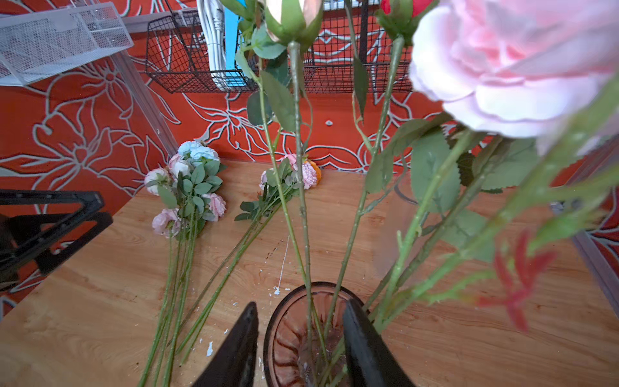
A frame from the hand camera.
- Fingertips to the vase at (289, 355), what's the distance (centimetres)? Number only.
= 14.0
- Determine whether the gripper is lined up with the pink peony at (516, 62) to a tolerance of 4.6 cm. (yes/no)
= No.
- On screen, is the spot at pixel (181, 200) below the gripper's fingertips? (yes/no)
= No.
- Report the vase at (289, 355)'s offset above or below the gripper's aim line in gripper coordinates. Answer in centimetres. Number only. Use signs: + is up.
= -13.1
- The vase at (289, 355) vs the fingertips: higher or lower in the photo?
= Lower.
